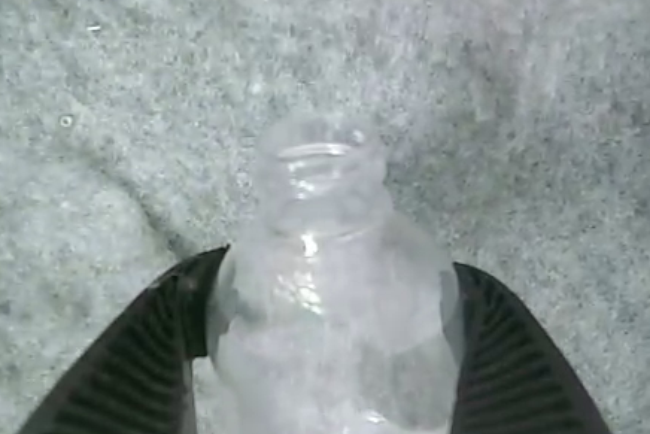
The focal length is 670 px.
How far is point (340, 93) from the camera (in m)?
0.170
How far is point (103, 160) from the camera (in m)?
0.169
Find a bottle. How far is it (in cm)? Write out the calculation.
Position in the image: (333, 325)
Edges: (207, 321), (461, 321)
Size in pixels = 461 − 207 = 254 px
Physical size ≈ 4.5 cm
Depth = focal length × physical size ÷ size in pixels = 670 × 4.5 ÷ 254 = 11.9 cm
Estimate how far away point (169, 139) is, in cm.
16.9
